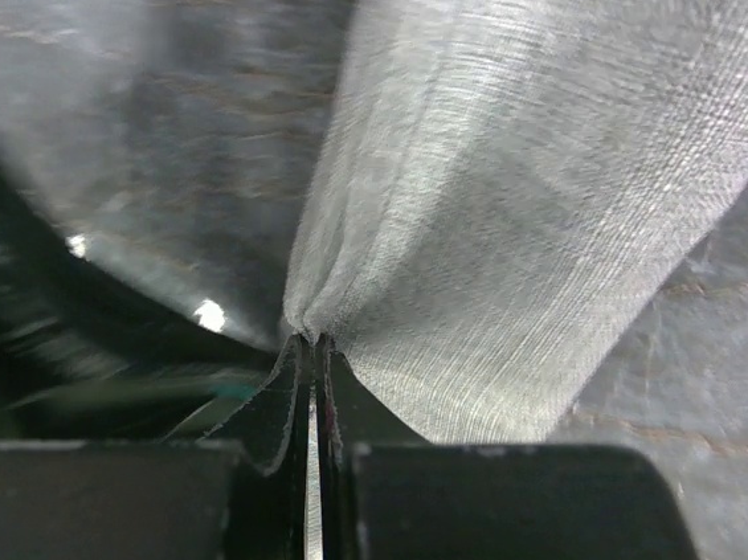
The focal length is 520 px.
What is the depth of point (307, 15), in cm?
12.6
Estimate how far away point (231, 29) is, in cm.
13.3
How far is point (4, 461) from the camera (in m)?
0.03
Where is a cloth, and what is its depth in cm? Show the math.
Pixel: (534, 147)
Edge pixels: (309, 199), (734, 199)
Apparent size = 734 - 309 = 425 px
Physical size ≈ 10.3 cm
Depth = focal length × physical size / apparent size = 520 × 10.3 / 425 = 12.6 cm
